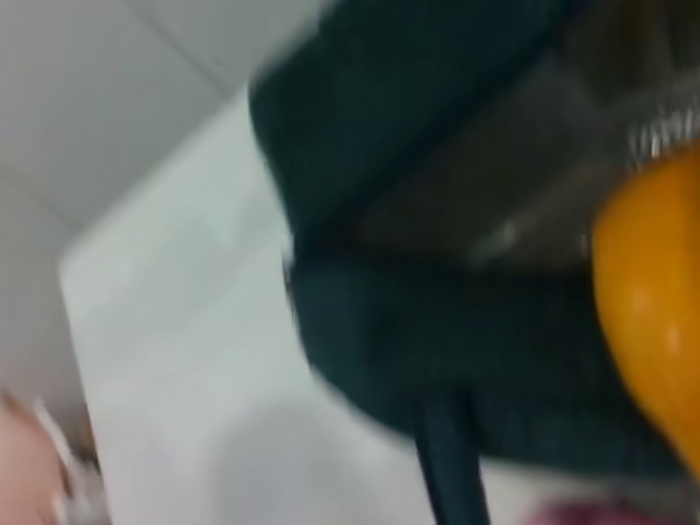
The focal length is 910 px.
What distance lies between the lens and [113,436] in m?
0.539

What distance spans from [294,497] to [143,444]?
5.03 inches

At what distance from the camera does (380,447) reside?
41.9 cm

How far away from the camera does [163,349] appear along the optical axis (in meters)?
0.571

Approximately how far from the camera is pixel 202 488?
1.534 ft

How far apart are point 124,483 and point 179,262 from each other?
17.3 cm

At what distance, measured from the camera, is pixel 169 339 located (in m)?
0.574

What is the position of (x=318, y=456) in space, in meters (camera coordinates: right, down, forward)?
(-0.015, 0.092, 0.436)

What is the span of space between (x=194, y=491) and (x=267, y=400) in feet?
0.191

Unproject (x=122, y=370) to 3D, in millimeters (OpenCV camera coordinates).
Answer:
(-145, 69, 581)

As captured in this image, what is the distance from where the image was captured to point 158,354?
1.868ft

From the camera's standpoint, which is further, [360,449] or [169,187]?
[169,187]

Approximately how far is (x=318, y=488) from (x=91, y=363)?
0.245 meters

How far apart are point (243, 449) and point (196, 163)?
0.986 feet

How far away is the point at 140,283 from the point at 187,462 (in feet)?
0.614

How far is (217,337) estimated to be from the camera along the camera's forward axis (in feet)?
1.797

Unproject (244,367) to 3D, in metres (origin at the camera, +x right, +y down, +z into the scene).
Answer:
(-0.059, 0.059, 0.513)

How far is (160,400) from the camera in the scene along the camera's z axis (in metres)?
0.536

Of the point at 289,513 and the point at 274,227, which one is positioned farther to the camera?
the point at 274,227

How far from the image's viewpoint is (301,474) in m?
0.435
